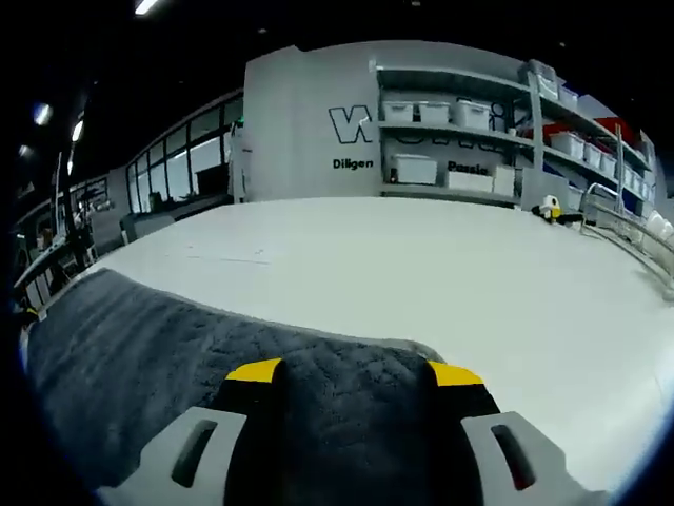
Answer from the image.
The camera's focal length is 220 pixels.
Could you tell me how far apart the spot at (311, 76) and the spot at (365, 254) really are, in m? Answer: 2.769 m
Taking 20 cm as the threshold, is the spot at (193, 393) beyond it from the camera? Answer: no
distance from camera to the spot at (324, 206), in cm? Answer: 68.8 cm
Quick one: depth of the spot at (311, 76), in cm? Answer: 192.0 cm
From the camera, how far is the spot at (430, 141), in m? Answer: 2.037 m
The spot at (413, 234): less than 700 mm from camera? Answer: yes
